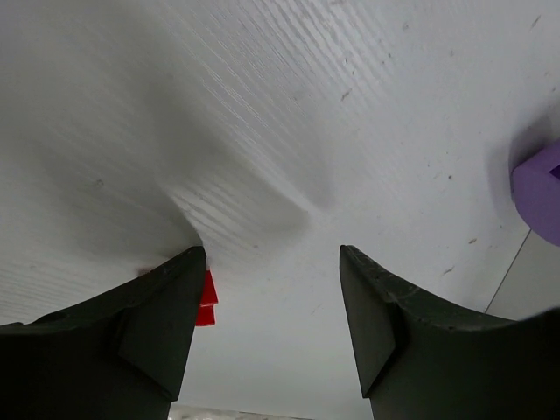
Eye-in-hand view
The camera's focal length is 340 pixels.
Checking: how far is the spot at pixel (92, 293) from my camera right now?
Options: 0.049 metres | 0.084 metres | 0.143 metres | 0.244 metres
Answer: 0.143 metres
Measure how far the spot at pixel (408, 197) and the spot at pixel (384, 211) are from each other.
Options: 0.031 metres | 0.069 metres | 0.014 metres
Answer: 0.014 metres
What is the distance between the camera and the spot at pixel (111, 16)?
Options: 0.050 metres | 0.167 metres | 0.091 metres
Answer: 0.091 metres
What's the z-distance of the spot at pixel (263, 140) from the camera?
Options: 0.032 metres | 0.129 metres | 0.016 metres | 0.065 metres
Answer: 0.129 metres
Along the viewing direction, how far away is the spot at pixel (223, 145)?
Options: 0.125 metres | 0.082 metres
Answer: 0.125 metres
